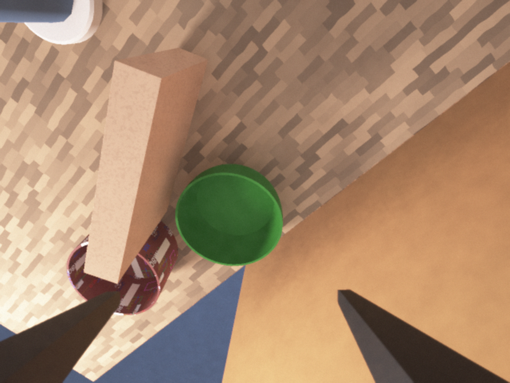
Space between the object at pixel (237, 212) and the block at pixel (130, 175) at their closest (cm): 2
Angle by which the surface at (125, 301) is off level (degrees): 90
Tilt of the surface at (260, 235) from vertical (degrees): 21
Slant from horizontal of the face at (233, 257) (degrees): 87
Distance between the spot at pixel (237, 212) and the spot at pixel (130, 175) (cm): 20
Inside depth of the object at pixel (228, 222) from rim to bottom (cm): 5
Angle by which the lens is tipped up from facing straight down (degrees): 27
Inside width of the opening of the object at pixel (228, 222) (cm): 12
